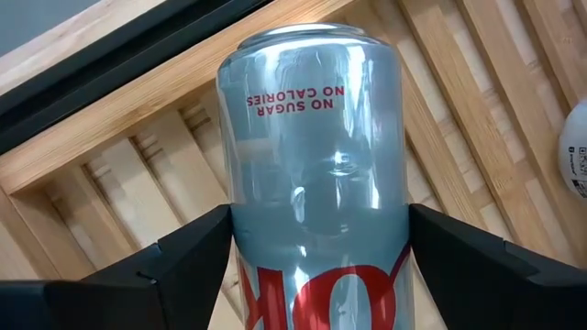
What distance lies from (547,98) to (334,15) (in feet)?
0.301

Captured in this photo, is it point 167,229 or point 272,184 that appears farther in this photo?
point 167,229

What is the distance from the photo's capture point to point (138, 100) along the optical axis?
0.357ft

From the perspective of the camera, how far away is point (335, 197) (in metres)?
0.081

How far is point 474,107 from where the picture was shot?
4.59 inches

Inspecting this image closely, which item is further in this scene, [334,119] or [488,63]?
[488,63]

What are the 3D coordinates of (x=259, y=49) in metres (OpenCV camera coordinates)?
(-0.010, -0.033, 0.083)

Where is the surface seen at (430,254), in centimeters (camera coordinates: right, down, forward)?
(4.1, 2.7, 9.0)

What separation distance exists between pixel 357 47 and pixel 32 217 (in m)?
0.135

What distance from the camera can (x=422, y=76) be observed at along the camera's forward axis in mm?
115

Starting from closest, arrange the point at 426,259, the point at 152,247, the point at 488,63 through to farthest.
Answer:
the point at 152,247, the point at 426,259, the point at 488,63

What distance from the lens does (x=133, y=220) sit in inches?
4.62

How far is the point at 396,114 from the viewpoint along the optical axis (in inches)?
3.59

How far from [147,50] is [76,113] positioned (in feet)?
0.116

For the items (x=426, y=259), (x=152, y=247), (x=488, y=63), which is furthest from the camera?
(x=488, y=63)

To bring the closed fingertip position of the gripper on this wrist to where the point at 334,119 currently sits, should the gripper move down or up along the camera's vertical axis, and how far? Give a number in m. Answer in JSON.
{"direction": "up", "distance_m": 0.032}

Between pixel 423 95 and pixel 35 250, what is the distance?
0.535ft

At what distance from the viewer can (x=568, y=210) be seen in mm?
125

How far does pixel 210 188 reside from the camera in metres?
0.117

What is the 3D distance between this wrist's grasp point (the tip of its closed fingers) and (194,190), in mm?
52

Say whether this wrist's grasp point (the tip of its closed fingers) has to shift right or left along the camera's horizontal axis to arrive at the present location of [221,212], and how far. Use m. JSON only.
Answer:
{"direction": "left", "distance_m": 0.034}

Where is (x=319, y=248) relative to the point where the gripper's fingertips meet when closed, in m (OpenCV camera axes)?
(-0.004, 0.003, -0.029)

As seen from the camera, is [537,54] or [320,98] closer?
[320,98]

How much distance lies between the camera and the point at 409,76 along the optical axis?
0.115 meters

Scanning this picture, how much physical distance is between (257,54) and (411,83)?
6.5cm

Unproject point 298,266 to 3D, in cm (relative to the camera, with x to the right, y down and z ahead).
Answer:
(0.1, 2.7, 8.1)

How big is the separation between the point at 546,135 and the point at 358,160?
0.306ft
